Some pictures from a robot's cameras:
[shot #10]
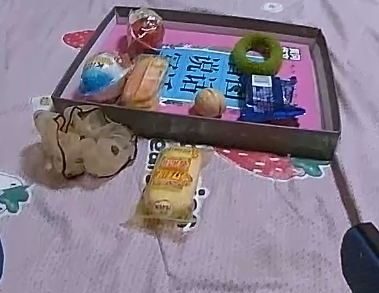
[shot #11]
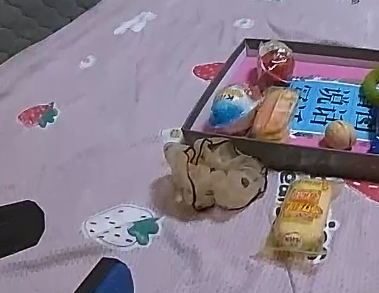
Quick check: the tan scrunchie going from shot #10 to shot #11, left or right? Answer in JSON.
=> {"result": "right"}
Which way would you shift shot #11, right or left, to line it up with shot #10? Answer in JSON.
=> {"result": "left"}
